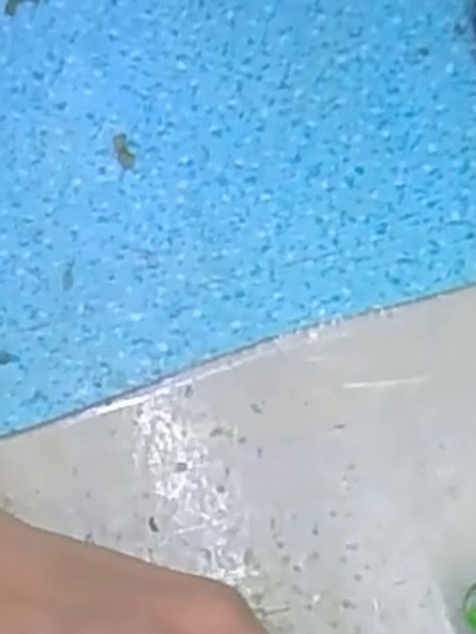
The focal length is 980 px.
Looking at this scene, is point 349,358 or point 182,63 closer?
point 349,358

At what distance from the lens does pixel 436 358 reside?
25.3cm

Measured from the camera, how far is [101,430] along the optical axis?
246 millimetres

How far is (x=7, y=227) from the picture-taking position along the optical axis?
0.893 feet

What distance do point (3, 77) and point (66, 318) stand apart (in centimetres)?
8.3

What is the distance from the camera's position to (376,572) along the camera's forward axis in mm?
229

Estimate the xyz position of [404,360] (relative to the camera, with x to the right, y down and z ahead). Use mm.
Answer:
(43, 11, 253)

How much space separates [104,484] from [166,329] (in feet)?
0.15

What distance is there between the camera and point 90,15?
0.30 metres

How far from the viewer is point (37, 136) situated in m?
0.28

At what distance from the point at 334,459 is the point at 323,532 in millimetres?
19

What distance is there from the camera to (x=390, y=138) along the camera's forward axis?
0.28 meters

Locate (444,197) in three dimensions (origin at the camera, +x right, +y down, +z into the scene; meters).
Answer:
(0.057, -0.033, 0.274)

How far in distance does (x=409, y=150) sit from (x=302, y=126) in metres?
0.03

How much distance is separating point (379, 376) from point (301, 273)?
0.04 meters

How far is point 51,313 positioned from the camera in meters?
0.26

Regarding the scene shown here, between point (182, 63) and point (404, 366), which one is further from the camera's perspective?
point (182, 63)

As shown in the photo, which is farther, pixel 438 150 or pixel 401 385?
pixel 438 150

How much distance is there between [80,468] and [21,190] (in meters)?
0.08

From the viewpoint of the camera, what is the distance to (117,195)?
0.28 meters

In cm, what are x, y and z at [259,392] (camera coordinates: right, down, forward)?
(0.6, 2.0, 25.0)
